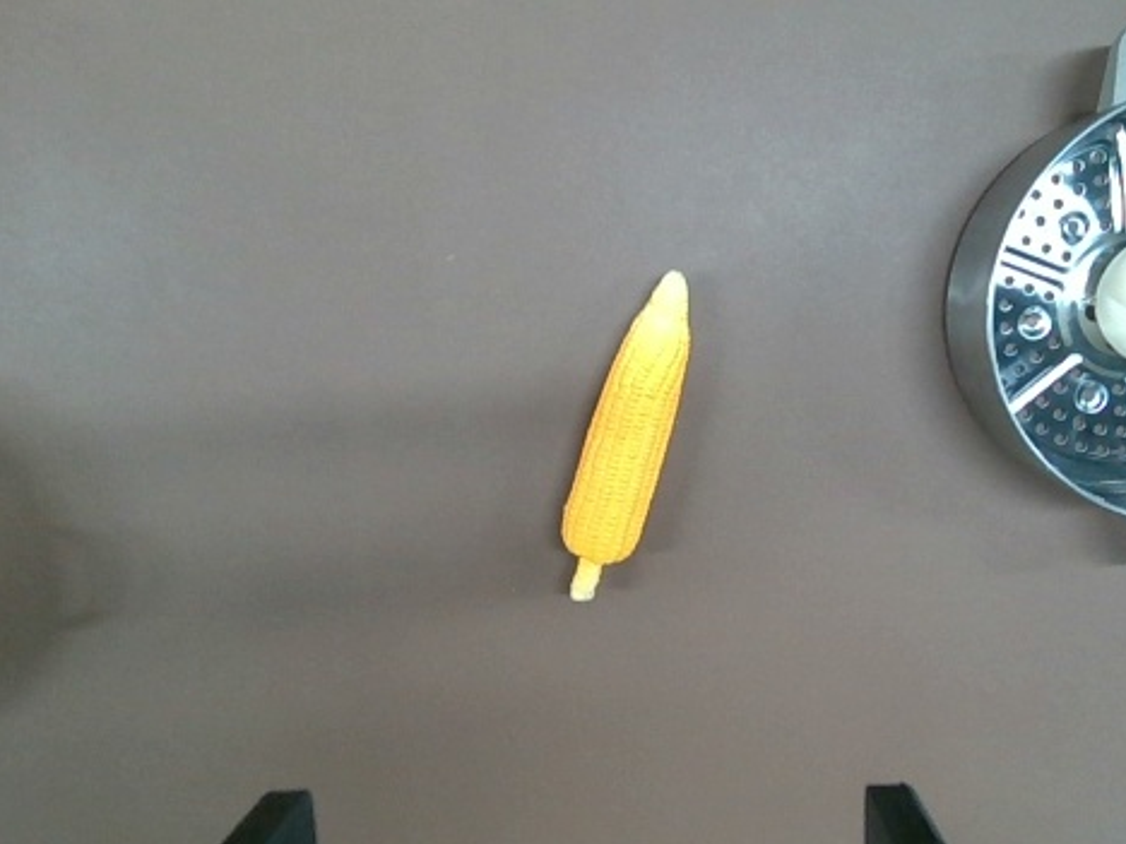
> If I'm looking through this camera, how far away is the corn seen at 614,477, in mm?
558
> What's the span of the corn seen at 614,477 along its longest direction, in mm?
212
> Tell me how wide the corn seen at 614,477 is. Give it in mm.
48
